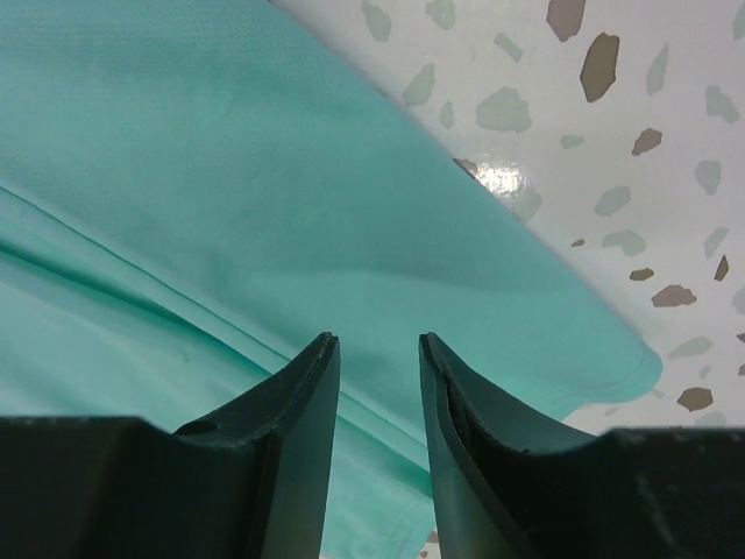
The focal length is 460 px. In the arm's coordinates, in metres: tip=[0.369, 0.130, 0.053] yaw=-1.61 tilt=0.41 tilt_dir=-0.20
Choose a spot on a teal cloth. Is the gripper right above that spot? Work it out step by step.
Teal cloth: pixel (218, 200)
Spot straight below the gripper: (371, 282)
Gap right in the picture ≈ -0.055 m
Gap up in the picture ≈ 0.036 m
Picture right, in the arm's axes = (cos(yaw), sin(yaw)) = (cos(-1.61), sin(-1.61)) = (-0.039, -0.999)
Picture up, in the arm's axes = (-sin(yaw), cos(yaw)) = (0.999, -0.039)
Move = gap right * picture right + gap up * picture up = -0.055 * (-0.039, -0.999) + 0.036 * (0.999, -0.039) = (0.038, 0.054) m
Goal = tip + move = (0.369, 0.130) + (0.038, 0.054) = (0.407, 0.184) m
Distance to move = sqrt(0.038^2 + 0.054^2) = 0.066 m
Lined up (within 0.02 m)? 0.066 >= 0.02, so no
